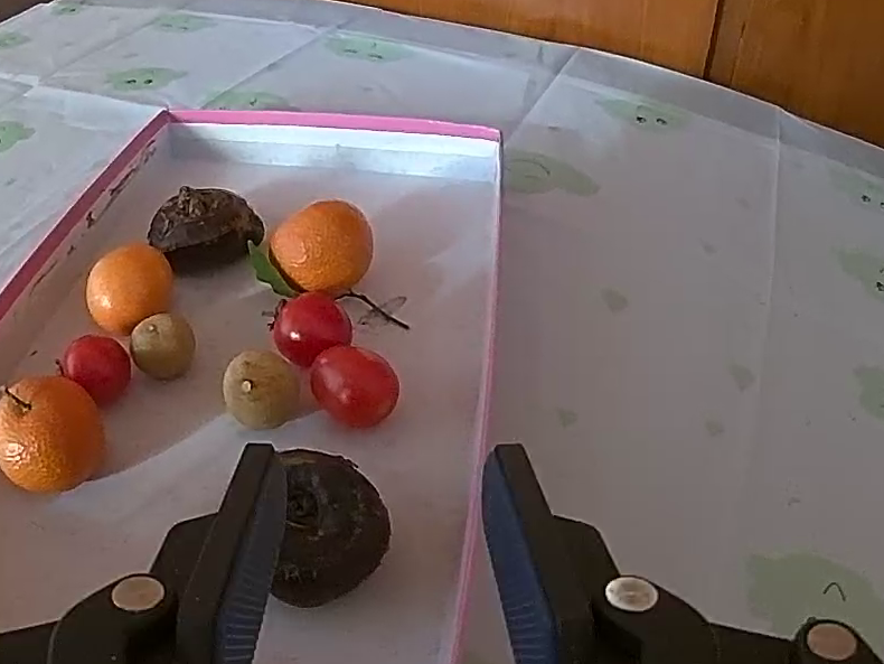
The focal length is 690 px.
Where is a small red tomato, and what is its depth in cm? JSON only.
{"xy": [350, 379], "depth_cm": 22.7}
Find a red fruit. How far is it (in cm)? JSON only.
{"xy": [95, 364], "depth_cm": 23.1}
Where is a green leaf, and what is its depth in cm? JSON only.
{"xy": [270, 272], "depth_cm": 28.1}
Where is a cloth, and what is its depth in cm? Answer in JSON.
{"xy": [810, 374], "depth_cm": 26.2}
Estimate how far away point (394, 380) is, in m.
0.230
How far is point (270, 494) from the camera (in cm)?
10.6
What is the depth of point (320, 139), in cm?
36.3
